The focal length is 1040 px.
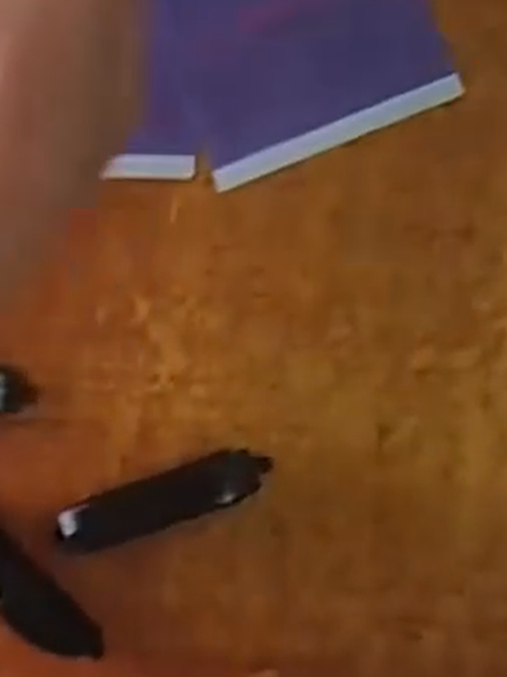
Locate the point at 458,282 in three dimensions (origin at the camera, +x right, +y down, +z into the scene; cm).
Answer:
(7.3, -2.0, 38.6)

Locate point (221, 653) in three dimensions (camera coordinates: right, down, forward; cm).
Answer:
(-1.2, 11.6, 37.8)

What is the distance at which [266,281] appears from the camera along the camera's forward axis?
0.387m

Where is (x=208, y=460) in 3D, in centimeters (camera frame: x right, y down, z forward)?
(-1.7, 4.5, 38.1)

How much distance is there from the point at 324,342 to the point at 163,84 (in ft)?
0.382

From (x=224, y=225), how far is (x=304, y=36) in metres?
0.077

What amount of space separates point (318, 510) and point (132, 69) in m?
0.168

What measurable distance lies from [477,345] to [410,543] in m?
0.075

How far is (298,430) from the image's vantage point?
15.16 inches

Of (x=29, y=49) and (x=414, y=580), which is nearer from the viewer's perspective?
(x=29, y=49)

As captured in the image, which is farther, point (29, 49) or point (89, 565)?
point (89, 565)

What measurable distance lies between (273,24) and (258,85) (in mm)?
24

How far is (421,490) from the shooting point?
1.250 feet

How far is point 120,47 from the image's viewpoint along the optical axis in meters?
0.326

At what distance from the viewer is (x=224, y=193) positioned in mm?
392

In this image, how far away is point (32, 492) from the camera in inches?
15.09

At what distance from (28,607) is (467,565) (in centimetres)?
15.8

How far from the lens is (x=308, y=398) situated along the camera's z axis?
1.265 feet

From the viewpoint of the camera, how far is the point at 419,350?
38.5 cm

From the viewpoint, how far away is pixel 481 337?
0.384 meters
